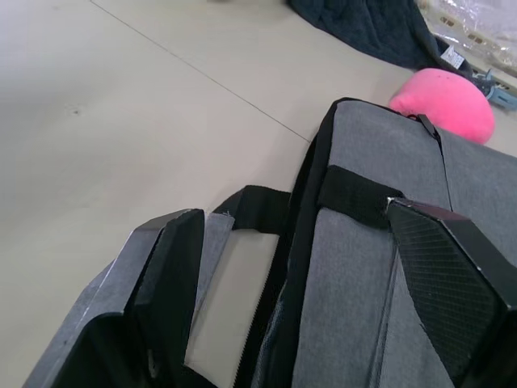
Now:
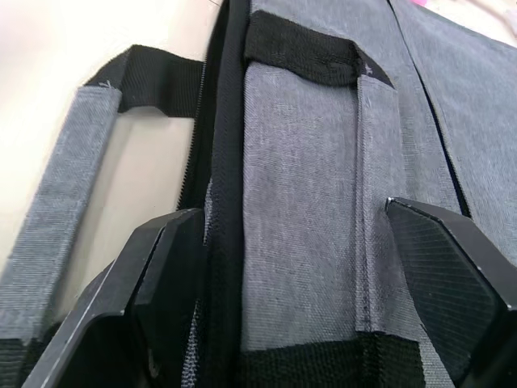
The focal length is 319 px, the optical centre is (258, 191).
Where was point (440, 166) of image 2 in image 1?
hidden
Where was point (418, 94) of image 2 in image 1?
hidden
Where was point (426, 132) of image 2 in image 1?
hidden
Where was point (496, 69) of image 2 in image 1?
out of view
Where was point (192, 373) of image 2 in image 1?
out of view
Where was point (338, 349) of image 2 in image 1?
out of view
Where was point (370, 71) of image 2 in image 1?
hidden
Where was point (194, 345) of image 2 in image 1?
out of view
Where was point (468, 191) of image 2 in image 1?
hidden
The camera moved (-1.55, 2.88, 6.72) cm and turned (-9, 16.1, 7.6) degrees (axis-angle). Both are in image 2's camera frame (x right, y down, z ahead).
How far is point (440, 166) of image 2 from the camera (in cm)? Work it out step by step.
Match in image 1: hidden, so can't triangulate
Depth ≈ 12.7 cm
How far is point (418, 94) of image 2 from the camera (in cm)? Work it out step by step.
Match in image 1: hidden, so can't triangulate
Depth ≈ 14.6 cm
